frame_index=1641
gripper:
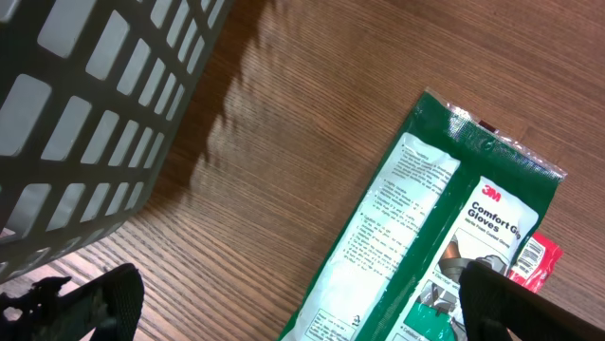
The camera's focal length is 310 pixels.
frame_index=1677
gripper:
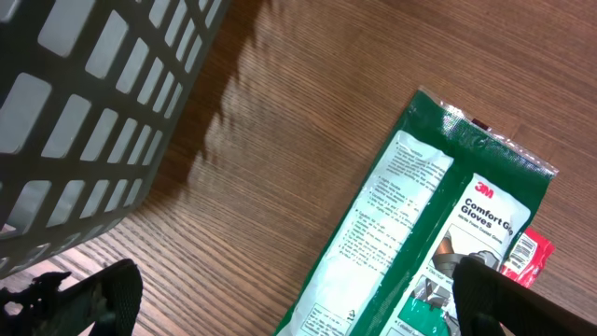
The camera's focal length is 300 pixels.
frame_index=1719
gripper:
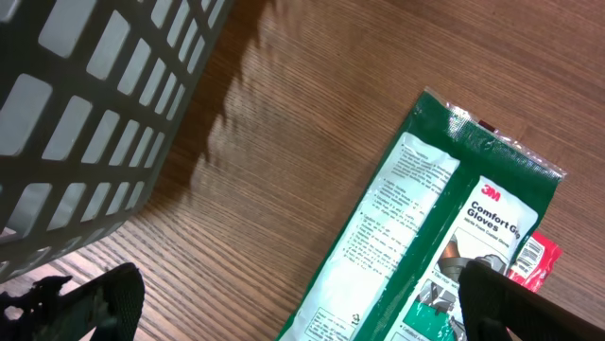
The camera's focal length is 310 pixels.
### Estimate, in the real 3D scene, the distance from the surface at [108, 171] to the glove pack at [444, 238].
23.7 cm.

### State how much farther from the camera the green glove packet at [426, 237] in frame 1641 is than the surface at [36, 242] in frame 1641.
10.5 cm.

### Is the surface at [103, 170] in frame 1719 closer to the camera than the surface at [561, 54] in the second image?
Yes.

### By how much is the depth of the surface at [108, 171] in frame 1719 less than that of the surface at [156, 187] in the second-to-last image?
9.7 cm.

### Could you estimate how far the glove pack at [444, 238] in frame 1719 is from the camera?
24.2 cm.

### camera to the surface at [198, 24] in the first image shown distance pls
19.8 cm.

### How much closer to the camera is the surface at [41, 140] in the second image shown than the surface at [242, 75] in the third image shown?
15.6 cm.

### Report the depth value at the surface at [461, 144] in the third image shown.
25.8 cm.

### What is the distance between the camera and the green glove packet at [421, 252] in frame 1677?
24.1 cm.

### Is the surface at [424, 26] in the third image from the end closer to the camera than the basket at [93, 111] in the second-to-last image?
No.

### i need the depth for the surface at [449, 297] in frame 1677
23.6 cm.

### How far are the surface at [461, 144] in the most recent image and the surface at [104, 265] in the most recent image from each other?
31.8 cm.

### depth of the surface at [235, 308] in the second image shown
25.5 cm.

